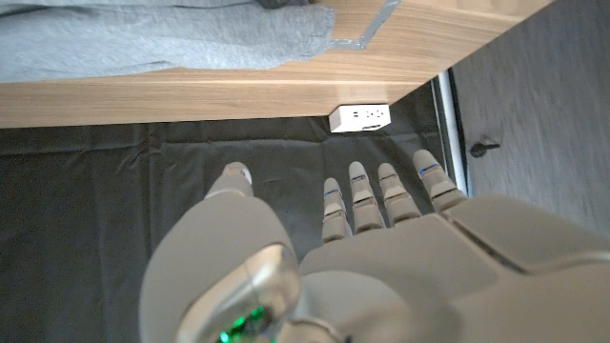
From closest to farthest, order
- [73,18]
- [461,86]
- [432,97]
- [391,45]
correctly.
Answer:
[73,18] < [391,45] < [432,97] < [461,86]

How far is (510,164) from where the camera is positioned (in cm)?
120.8

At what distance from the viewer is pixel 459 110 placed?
1415 mm

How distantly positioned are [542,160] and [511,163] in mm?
123

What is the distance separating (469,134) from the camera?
4.508ft

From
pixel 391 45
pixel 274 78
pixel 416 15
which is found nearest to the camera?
pixel 416 15

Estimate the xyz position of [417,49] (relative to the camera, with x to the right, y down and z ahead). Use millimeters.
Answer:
(175, -189, 329)

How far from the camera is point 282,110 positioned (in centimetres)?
49.3

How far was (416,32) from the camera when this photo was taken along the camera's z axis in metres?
0.291

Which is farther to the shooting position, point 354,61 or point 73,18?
point 354,61

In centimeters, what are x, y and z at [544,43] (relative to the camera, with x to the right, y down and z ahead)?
(117.0, -62.0, 103.3)

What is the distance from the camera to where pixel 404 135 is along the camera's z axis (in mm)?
614

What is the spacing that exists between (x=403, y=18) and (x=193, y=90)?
0.331 m

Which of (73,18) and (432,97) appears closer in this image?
(73,18)

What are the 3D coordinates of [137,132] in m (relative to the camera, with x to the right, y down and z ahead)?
(-0.360, -0.096, 0.454)

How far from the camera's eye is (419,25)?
278mm

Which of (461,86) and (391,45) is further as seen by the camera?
(461,86)

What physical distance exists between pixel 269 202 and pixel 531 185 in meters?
1.460

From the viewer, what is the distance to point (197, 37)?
0.186 meters

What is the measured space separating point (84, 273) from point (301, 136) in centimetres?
51.2

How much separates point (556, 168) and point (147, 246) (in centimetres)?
171.2

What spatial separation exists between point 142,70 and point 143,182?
0.835 ft

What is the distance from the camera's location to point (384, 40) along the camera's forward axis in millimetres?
297
